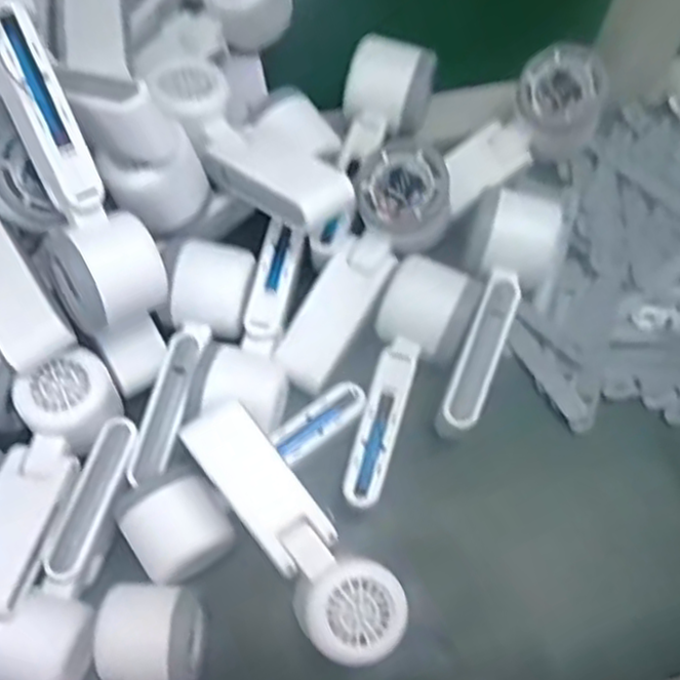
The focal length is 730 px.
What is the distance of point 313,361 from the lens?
48.2 cm

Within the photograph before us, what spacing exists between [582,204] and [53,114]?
1.135 ft

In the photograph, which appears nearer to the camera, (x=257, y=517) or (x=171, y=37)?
(x=257, y=517)

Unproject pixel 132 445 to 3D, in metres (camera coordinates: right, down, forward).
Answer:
(-0.127, 0.065, 0.437)

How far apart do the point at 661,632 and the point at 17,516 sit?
0.399 meters

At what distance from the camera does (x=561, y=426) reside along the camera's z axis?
1.593 feet

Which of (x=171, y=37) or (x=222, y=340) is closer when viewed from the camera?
(x=222, y=340)

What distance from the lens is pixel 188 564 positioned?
41.2 centimetres

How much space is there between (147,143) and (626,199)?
33.1 centimetres

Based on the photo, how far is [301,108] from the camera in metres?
0.517

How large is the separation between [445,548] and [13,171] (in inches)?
13.62

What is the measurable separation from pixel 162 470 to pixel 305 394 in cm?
10.5

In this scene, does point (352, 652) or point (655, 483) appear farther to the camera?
point (655, 483)

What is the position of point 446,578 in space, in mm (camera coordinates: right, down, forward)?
(69, 154, 451)

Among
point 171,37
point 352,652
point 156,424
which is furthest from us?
point 171,37

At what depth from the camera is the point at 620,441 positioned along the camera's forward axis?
1.591 ft

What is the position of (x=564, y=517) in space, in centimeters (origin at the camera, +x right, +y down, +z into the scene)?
(14.8, 11.8, 47.1)

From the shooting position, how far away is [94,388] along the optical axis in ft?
1.457

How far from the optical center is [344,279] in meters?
0.487

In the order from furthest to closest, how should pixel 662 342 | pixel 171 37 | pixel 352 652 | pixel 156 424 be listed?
pixel 171 37 > pixel 662 342 > pixel 156 424 > pixel 352 652

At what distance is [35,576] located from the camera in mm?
397

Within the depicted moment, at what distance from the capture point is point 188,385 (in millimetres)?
452

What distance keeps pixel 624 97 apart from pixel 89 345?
1.386ft
